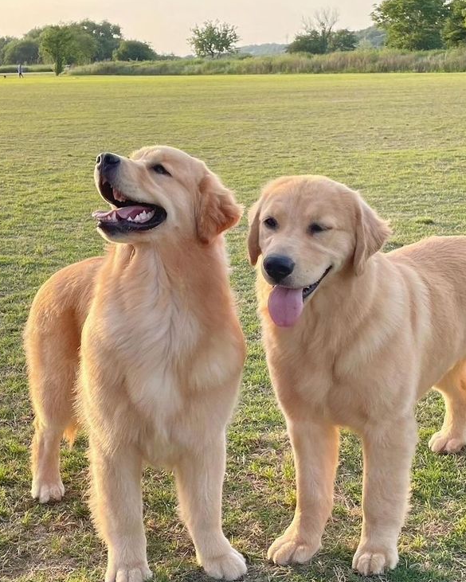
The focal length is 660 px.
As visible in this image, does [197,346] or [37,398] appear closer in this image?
[197,346]

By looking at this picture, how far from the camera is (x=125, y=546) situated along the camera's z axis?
271 cm

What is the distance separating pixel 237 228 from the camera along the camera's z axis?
8381 millimetres

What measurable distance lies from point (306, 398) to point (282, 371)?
15cm

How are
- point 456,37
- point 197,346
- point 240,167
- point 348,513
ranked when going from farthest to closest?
1. point 456,37
2. point 240,167
3. point 348,513
4. point 197,346

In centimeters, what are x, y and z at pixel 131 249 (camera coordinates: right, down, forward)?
(-41, -17, 273)

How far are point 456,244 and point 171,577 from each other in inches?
84.6

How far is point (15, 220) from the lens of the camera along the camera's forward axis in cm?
866

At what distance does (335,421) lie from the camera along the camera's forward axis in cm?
276

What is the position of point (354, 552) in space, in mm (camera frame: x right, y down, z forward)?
(533, 1153, 2877)

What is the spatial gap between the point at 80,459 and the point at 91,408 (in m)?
1.09

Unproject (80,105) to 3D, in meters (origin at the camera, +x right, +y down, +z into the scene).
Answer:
(-6.04, -7.32, 26.54)

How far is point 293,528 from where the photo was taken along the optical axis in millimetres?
2884

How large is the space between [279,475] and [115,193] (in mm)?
1708

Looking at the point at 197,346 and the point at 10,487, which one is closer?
the point at 197,346

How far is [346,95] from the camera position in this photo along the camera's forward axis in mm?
27973

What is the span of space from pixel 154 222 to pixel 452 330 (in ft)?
5.00

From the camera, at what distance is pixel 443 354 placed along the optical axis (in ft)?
10.3

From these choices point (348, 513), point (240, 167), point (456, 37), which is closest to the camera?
point (348, 513)

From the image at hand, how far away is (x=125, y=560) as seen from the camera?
269cm

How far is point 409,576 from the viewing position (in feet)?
8.82

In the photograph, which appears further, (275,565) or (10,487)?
(10,487)

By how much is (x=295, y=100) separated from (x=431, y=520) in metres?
25.1
